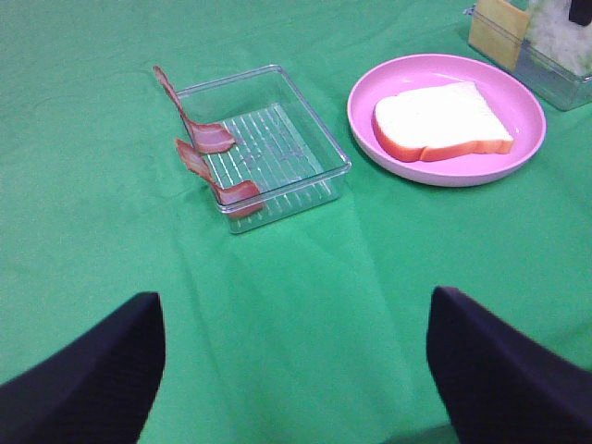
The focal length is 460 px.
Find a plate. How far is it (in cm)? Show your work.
Pixel: (514, 105)
Edges: (348, 101), (542, 139)
Apparent size = √((542 − 348)² + (139 − 101)²) = 198 px
Real size ≈ 20.7 cm
Distance = focal length × real size ÷ apparent size = 460 × 20.7 ÷ 198 = 48.1 cm
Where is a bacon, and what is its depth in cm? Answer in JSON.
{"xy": [213, 139], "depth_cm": 52.9}
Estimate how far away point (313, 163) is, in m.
0.50
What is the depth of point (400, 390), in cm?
34.5
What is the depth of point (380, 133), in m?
0.50
